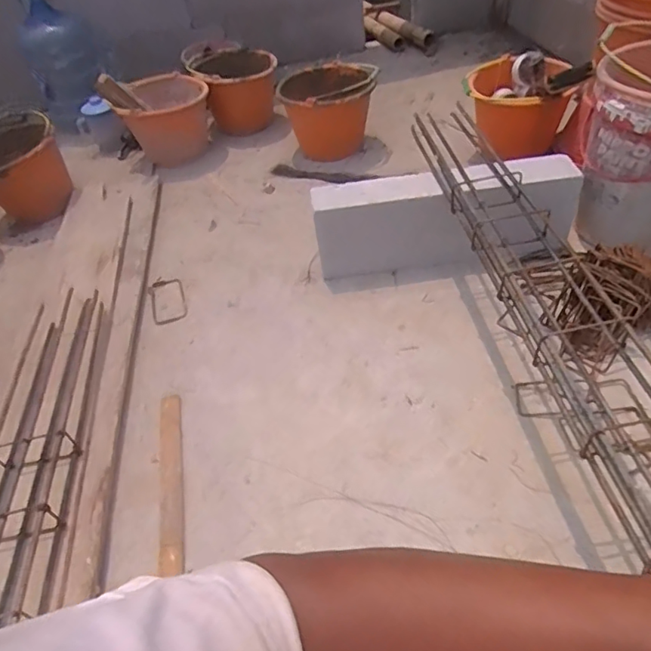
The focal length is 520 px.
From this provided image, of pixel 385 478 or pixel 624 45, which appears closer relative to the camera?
pixel 385 478

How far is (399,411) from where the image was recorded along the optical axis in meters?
1.030

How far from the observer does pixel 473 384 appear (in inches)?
41.59

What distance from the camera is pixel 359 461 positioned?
978 millimetres

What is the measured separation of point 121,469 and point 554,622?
931mm

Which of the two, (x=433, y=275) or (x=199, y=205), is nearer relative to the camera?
(x=433, y=275)

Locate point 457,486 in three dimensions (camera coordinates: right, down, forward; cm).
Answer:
(24.0, 29.3, 94.3)

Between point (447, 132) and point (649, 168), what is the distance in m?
0.874

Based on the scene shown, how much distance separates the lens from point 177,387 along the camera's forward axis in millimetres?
1143

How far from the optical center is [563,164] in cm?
120.8

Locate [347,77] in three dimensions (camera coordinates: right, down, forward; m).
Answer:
(0.077, -0.859, 1.798)

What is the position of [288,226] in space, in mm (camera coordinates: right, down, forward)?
(-110, -292, 1524)

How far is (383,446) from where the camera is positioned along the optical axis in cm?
98.8

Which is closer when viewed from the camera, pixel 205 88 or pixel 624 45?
pixel 624 45

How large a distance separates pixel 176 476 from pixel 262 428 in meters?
0.187

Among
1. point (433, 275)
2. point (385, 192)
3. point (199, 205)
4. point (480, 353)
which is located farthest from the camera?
point (199, 205)

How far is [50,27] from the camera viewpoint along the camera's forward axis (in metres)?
2.107

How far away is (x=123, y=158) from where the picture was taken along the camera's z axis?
2.014 meters

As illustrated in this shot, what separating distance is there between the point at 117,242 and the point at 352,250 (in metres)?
0.714

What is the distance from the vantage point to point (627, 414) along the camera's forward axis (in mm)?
975

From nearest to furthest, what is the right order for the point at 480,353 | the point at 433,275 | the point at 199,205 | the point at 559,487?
the point at 559,487
the point at 480,353
the point at 433,275
the point at 199,205

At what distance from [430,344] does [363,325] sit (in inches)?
6.30

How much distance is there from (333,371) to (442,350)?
0.801 feet
